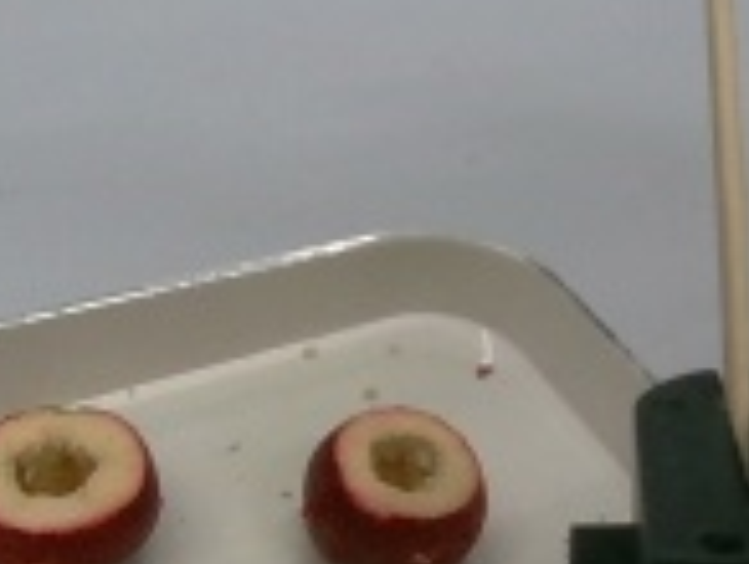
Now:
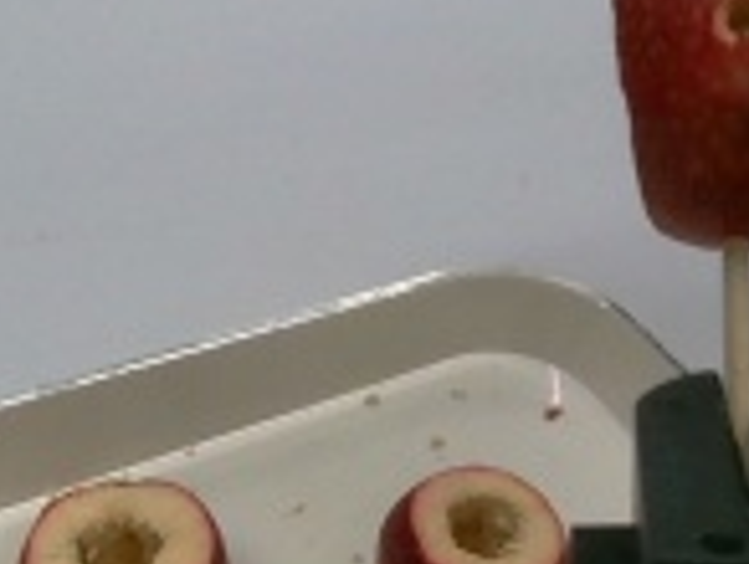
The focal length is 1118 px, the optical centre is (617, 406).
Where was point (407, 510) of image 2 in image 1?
[333, 444]
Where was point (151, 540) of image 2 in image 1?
[85, 463]
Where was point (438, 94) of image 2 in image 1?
[394, 75]
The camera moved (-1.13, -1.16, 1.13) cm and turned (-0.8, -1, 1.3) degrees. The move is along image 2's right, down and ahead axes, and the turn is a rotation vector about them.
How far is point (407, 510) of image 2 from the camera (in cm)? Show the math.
Same point in image 1: (333, 444)
Lens distortion: small
Without the rotation = (333, 444) rotated by (0.8, 1, -1.3) degrees = (355, 434)
Disparity in y = 434 - 510 = -76 px
Pixels from centre = 434 - 406 = 28 px
Depth = (focal length × move down - pixels from centre × move ahead) / disparity = (1118 × (-1.16) - 28 × 1.13) / (-76) = (-1296.88 - 31.64) / (-76) = -1328.52 / (-76) = 17.5 cm
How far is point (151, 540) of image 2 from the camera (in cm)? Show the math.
Same point in image 1: (85, 463)
Lens distortion: small
Without the rotation = (85, 463) rotated by (0.8, 1, -1.3) degrees = (110, 459)
Disparity in y = 459 - 540 = -81 px
Pixels from centre = 459 - 406 = 53 px
Depth = (focal length × move down - pixels from centre × move ahead) / disparity = (1118 × (-1.16) - 53 × 1.13) / (-81) = (-1296.88 - 59.89) / (-81) = -1356.77 / (-81) = 16.8 cm
